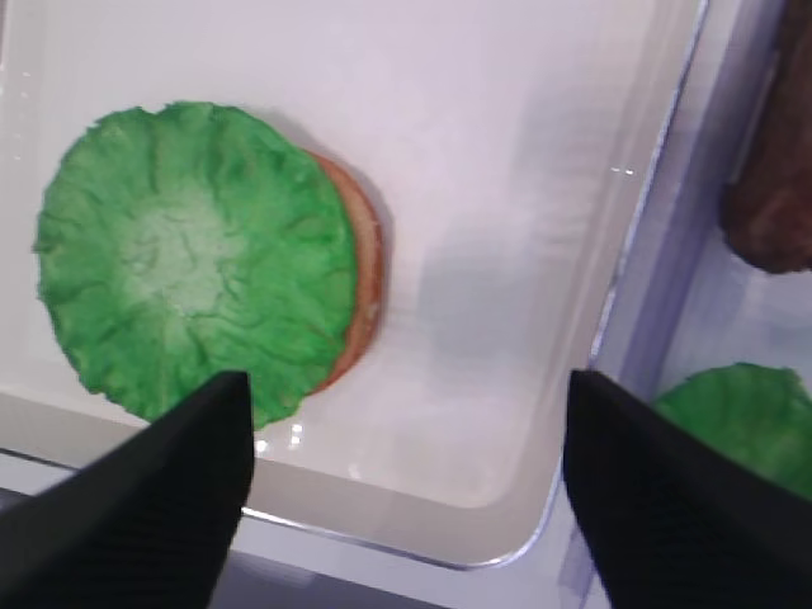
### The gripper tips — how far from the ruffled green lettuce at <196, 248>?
130 mm.

